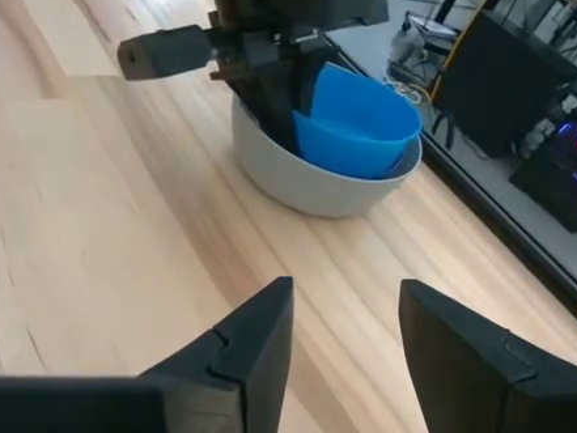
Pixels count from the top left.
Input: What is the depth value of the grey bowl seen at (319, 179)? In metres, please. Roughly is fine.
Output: 0.30 metres
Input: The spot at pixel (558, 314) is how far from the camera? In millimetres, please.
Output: 359 millimetres
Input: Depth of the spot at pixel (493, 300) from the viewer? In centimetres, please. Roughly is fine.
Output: 35 centimetres
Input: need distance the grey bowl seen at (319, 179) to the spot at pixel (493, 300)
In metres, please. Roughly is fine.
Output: 0.19 metres
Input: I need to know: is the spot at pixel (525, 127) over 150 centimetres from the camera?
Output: Yep
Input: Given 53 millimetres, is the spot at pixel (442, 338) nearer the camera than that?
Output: Nope
